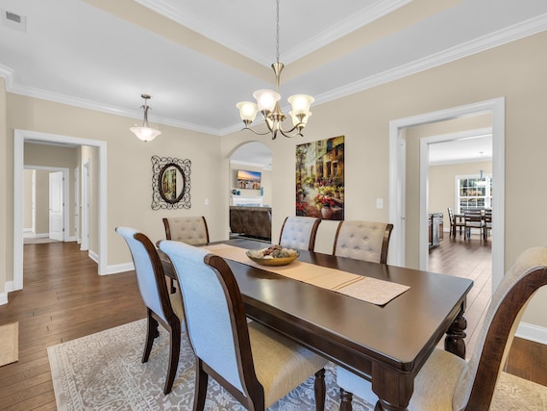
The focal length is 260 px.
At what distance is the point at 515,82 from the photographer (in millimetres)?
2251

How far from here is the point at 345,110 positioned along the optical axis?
3436 mm

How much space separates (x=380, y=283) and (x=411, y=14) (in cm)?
223

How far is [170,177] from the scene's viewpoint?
495 cm

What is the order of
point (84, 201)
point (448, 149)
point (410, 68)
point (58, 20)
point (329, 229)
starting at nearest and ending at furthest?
1. point (58, 20)
2. point (410, 68)
3. point (329, 229)
4. point (84, 201)
5. point (448, 149)

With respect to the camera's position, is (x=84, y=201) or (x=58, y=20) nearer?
(x=58, y=20)

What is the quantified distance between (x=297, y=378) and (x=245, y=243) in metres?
1.79

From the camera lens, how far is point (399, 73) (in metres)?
2.91

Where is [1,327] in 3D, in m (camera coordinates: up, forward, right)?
(-1.14, 2.51, -2.54)

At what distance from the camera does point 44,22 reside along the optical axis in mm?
2219

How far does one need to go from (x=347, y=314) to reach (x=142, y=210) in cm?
442

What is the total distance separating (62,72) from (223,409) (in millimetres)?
3798

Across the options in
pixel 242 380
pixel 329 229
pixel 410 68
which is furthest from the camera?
pixel 329 229

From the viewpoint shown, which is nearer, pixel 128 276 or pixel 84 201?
pixel 128 276

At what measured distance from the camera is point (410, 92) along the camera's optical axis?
2.87 metres

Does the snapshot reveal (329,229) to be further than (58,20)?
Yes

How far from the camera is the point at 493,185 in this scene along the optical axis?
240cm

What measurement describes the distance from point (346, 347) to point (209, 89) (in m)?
3.48

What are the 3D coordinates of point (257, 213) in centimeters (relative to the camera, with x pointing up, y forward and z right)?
(-19, 650, -39)

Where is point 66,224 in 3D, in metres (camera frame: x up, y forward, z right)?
(-0.54, 7.49, -5.77)

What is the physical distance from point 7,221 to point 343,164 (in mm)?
4339

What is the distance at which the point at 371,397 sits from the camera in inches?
41.8

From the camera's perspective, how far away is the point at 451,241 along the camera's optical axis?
7.57 m
